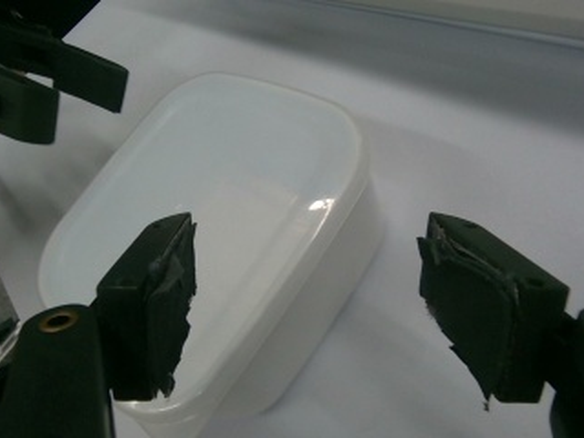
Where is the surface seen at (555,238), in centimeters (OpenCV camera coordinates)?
(10.1, 0.7, 15.6)

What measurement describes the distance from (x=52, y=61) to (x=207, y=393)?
0.610 ft

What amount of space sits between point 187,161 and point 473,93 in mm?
143

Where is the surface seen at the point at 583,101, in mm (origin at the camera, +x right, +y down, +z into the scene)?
(126, -51, 176)

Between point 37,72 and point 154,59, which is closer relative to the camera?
point 37,72

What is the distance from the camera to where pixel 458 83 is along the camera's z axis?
204mm

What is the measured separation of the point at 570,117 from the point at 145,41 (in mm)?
325

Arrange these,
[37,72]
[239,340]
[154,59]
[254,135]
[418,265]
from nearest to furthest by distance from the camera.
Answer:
1. [239,340]
2. [254,135]
3. [418,265]
4. [37,72]
5. [154,59]

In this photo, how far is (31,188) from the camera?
0.306 m

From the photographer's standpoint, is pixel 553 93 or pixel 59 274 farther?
pixel 553 93

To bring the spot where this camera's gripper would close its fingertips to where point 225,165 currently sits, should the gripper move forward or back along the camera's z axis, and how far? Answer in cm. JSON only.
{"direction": "forward", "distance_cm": 3.6}

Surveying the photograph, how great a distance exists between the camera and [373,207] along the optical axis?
19.1 centimetres

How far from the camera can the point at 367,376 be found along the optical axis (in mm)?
158

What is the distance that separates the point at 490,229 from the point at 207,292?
0.385 ft

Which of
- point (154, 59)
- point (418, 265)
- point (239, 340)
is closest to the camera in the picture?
point (239, 340)

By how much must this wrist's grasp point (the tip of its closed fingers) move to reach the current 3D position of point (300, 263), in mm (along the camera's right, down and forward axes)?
(-2, 7, 9)

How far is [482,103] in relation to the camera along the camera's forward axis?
194 millimetres

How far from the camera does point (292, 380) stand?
0.550ft

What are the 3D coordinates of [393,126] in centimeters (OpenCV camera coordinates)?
(5.2, -4.8, 20.7)

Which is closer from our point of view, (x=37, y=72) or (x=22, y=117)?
(x=22, y=117)

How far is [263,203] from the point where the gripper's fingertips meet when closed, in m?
0.028

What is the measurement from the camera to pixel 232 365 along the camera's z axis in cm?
11.9

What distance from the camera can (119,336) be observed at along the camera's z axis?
0.066 metres

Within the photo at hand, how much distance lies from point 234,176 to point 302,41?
0.162m

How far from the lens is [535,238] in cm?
15.9

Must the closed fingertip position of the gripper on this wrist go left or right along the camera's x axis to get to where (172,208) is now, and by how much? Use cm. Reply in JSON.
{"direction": "left", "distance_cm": 5.0}

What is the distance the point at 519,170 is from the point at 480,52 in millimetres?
74
